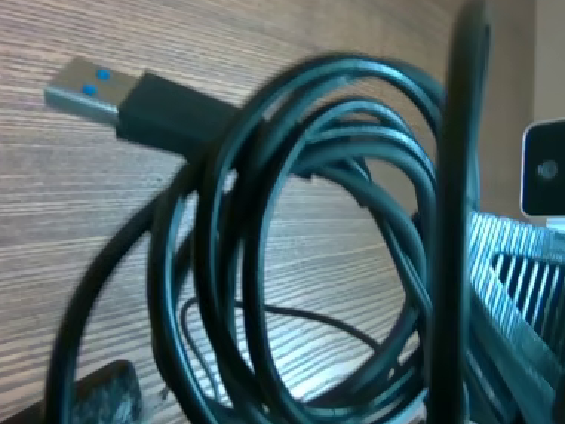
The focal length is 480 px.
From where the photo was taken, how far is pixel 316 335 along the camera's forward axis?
40.8cm

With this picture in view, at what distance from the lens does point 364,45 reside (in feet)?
1.421

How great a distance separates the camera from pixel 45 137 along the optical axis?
0.257 m

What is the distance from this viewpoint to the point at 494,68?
645 mm

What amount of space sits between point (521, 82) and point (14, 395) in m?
0.760

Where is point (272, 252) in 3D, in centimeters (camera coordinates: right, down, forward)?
(-0.7, 3.1, 36.7)

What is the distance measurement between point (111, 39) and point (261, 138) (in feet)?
0.735

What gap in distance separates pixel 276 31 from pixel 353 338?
27.4 centimetres

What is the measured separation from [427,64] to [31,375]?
0.453 m

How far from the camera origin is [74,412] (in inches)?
3.04

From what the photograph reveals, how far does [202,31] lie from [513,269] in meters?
0.258

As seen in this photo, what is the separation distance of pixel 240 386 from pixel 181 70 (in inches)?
10.06

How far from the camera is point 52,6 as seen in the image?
0.256m

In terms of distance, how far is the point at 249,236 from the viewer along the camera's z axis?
0.287 ft

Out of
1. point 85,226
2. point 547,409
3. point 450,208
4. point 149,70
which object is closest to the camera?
point 450,208

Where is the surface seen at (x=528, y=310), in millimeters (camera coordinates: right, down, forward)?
(70, 28, 129)

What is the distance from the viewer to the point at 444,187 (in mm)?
77

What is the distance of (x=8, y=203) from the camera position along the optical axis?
0.811ft

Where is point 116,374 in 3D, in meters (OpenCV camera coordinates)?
(-0.029, 0.029, 0.090)

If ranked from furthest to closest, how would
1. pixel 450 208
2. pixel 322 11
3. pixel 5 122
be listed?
1. pixel 322 11
2. pixel 5 122
3. pixel 450 208

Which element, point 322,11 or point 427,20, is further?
point 427,20

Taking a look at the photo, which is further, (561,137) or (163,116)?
(561,137)

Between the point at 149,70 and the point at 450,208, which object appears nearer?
the point at 450,208
